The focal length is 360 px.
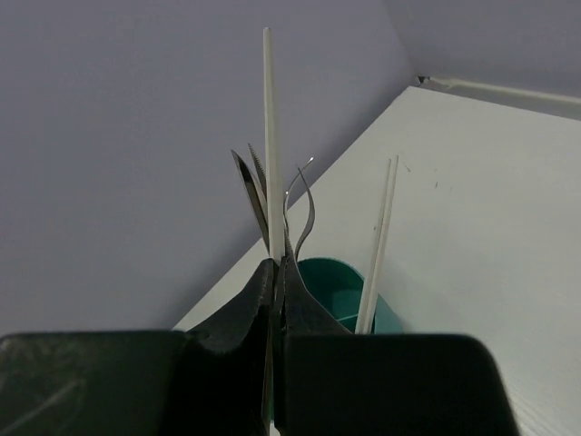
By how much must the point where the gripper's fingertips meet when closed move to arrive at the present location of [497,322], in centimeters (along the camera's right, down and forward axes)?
(18.7, 7.1, 16.7)

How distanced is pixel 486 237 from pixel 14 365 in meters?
0.402

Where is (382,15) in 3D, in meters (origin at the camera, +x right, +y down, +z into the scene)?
(0.137, -0.311, 0.540)

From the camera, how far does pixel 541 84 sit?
1.437ft

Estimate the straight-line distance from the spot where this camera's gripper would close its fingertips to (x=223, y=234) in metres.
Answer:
0.445

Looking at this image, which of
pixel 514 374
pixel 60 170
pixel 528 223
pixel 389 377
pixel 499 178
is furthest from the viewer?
pixel 60 170

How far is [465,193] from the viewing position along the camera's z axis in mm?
412

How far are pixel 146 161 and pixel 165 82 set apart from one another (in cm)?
10.5

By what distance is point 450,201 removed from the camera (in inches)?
16.38

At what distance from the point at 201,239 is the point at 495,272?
40.6cm

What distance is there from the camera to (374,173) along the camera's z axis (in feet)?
1.696

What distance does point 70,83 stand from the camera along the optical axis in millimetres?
403

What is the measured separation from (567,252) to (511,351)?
0.104 m

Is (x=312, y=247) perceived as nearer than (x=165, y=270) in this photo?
Yes

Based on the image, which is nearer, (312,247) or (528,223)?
(528,223)

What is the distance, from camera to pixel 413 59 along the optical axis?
1.926ft

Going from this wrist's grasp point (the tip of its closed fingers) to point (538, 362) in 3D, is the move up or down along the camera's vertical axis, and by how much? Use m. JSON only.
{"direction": "down", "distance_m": 0.094}

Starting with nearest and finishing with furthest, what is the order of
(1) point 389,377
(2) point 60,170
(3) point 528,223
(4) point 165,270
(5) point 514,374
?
(1) point 389,377, (5) point 514,374, (3) point 528,223, (2) point 60,170, (4) point 165,270

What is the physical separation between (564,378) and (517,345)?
36mm

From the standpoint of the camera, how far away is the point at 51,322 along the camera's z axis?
0.514 metres

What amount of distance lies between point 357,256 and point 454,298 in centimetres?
12.9

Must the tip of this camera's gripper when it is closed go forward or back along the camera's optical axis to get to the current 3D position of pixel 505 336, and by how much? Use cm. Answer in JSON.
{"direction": "forward", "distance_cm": 15.7}

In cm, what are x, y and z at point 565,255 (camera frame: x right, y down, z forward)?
(24.3, 3.1, 31.6)

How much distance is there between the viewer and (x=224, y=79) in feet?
1.564

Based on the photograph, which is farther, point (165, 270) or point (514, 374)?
point (165, 270)

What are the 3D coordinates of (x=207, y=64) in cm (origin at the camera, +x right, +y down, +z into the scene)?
(-10.9, -20.1, 45.9)

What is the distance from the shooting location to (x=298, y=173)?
586 millimetres
